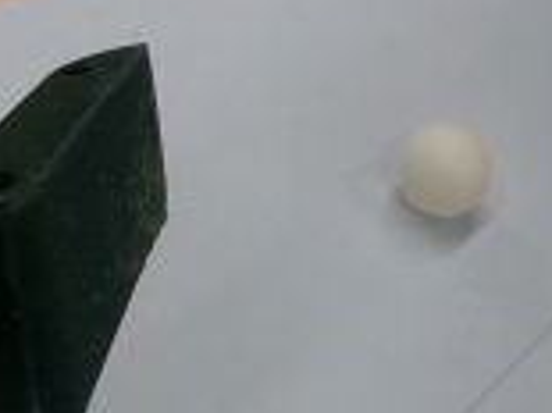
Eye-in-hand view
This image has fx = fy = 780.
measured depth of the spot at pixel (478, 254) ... 32.3 cm
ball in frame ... yes
